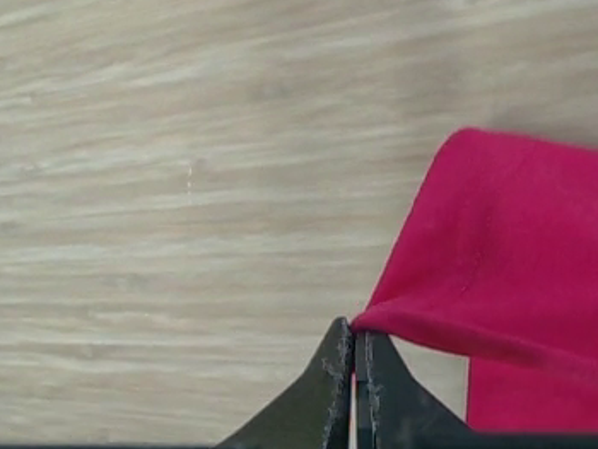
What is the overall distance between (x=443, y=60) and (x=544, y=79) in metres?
0.031

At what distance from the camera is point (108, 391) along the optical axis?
0.876ft

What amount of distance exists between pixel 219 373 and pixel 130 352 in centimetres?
4.1

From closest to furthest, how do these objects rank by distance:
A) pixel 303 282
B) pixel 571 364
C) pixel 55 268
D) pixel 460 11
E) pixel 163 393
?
pixel 571 364, pixel 460 11, pixel 303 282, pixel 163 393, pixel 55 268

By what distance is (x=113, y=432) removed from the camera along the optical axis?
0.875ft

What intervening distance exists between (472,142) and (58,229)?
171 millimetres

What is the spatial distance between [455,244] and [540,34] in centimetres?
6.4

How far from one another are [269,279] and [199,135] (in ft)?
0.187

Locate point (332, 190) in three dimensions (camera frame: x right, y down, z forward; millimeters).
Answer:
(11, -11, 217)

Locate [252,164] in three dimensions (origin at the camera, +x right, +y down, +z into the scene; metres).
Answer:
(-0.015, -0.020, 0.232)

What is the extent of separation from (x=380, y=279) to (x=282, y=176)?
0.050 meters

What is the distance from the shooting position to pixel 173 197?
24.9cm

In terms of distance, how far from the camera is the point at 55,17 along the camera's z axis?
27.6 cm

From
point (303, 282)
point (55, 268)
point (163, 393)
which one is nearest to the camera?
point (303, 282)

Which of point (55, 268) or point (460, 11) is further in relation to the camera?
point (55, 268)

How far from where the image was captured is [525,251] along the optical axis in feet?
0.594

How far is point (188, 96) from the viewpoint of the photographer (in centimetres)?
24.5

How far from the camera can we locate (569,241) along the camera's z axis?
174mm

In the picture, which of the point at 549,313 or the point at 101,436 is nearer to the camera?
the point at 549,313

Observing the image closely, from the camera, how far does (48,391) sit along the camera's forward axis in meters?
0.283

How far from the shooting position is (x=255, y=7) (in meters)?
0.230

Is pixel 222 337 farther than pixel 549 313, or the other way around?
pixel 222 337

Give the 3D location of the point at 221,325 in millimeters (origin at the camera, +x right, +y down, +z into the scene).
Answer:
(-27, 36, 240)
